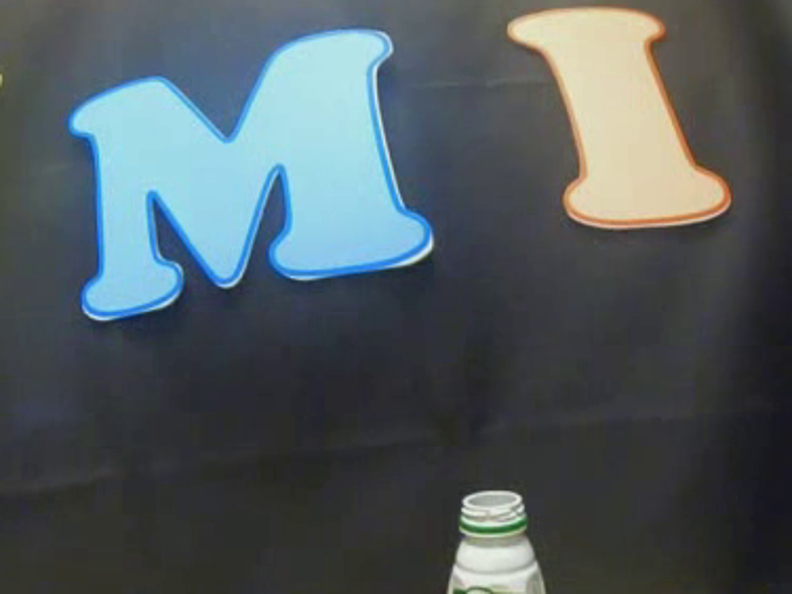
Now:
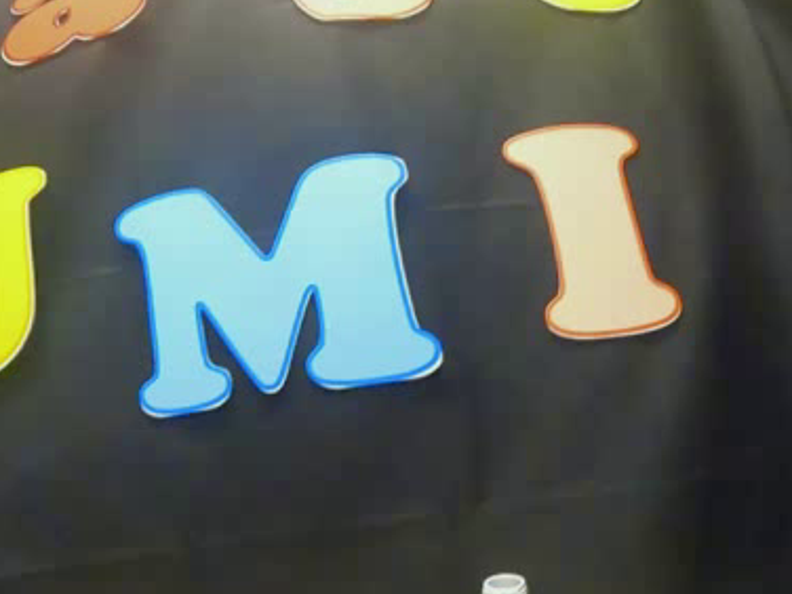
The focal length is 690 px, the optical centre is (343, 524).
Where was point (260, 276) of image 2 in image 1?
[220, 160]
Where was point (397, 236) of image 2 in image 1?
[379, 110]
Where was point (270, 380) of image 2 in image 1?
[227, 272]
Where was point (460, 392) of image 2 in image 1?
[458, 292]
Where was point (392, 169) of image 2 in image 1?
[376, 43]
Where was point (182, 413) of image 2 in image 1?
[127, 315]
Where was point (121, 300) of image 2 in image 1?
[70, 196]
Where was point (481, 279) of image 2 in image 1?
[483, 159]
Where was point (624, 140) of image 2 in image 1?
[649, 23]
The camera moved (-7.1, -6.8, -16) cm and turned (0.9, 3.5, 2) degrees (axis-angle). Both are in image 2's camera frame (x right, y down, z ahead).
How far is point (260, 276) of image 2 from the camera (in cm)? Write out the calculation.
Same point in image 1: (220, 160)
Lens distortion: too large to triangulate
Estimated depth ≈ 73.3 cm
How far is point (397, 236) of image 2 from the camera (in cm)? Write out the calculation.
Same point in image 1: (379, 110)
Lens distortion: too large to triangulate
Estimated depth ≈ 71.1 cm
